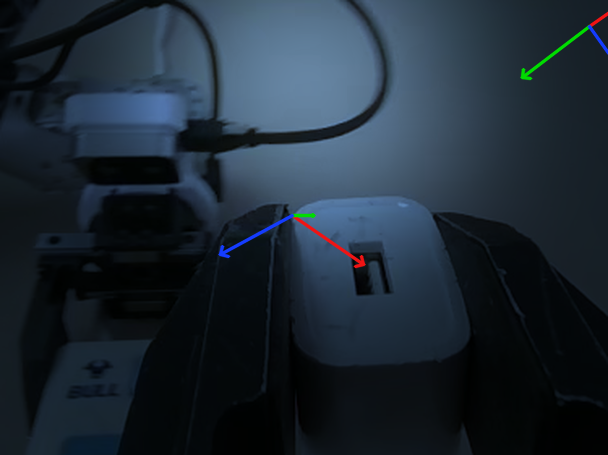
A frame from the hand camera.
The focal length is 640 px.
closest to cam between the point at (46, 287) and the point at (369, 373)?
Of the point at (369, 373) and the point at (46, 287), the one nearer the lens is the point at (369, 373).

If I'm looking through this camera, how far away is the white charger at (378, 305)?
The white charger at (378, 305) appears at a camera distance of 3.2 in.

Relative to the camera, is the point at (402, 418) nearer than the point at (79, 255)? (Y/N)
Y.

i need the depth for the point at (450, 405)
The picture puts the point at (450, 405) at a depth of 3.1 in.

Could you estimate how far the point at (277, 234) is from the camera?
Measured from the camera, the point at (277, 234) is 3.2 in away.

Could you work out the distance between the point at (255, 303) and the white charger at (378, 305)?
Going straight from the point at (255, 303) to the white charger at (378, 305) covers 0.8 in.

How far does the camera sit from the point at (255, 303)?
The camera is separated from the point at (255, 303) by 2.7 in.

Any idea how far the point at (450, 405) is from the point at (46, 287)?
Measured in 3D, the distance from the point at (450, 405) to the point at (46, 287) is 9.8 in.

